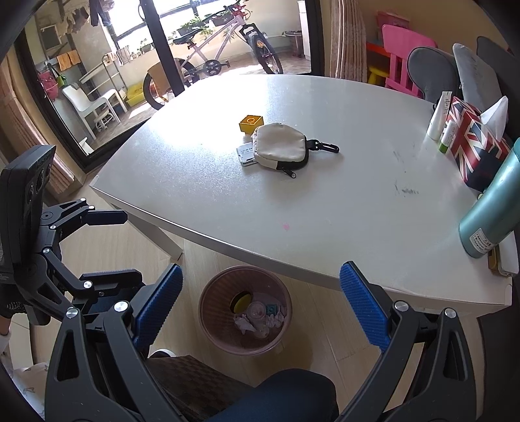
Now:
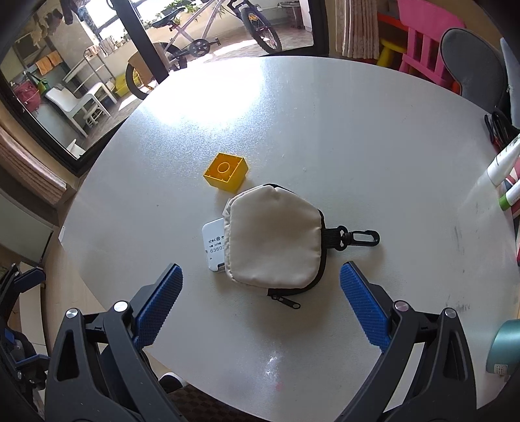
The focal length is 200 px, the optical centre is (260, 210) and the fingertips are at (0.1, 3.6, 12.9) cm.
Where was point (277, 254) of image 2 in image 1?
[282, 148]
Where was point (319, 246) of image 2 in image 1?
[304, 147]
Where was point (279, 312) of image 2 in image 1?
[282, 182]
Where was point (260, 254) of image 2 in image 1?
[273, 147]
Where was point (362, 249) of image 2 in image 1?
[329, 153]
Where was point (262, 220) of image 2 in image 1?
[274, 134]
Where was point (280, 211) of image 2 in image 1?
[283, 131]
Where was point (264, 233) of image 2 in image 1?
[275, 139]
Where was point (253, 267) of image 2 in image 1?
[269, 150]
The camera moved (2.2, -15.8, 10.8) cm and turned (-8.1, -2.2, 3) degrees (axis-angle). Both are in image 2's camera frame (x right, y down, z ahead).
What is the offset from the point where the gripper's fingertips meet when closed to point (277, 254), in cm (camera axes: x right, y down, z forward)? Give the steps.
Match in image 1: (282, 148)
Lens distortion: small
With the camera's turn undone = (282, 148) rotated by (8.1, 2.2, -3) degrees = (287, 114)
Disparity in y = 114 − 254 = -140 px
Pixels from centre = 114 − 210 = -96 px
Depth = (focal length × move down − pixels from centre × move ahead) / disparity = (200 × (-15.8) − (-96) × 10.8) / (-140) = (-3160 − (-1036.8)) / (-140) = -2123.2 / (-140) = 15.2 cm
Right of the camera = (x − centre x) × depth / focal length = (277 − 260) × 15.2 / 200 = 1.3 cm
Down from the camera = (y − centre y) × depth / focal length = (254 − 210) × 15.2 / 200 = 3.3 cm
Offset = (right, down, depth) − fingertips = (1.3, 3.3, 15.2) − (0.1, 3.6, 12.9) = (1.2, -0.3, 2.3) cm
Between the fingers? no
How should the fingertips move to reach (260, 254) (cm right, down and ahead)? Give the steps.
Match in image 1: (273, 147)
Lens distortion: small
With the camera's turn undone = (273, 147) rotated by (8.1, 2.2, -3) degrees = (277, 113)
Disparity in y = 113 − 254 = -141 px
Pixels from centre = 113 − 210 = -97 px
Depth = (focal length × move down − pixels from centre × move ahead) / disparity = (200 × (-15.8) − (-97) × 10.8) / (-141) = (-3160 − (-1047.6)) / (-141) = -2112.4 / (-141) = 15.0 cm
Right of the camera = (x − centre x) × depth / focal length = (260 − 260) × 15.0 / 200 = 0.0 cm
Down from the camera = (y − centre y) × depth / focal length = (254 − 210) × 15.0 / 200 = 3.3 cm
Offset = (right, down, depth) − fingertips = (0.0, 3.3, 15.0) − (0.1, 3.6, 12.9) = (-0.1, -0.3, 2.1) cm
Between the fingers? no
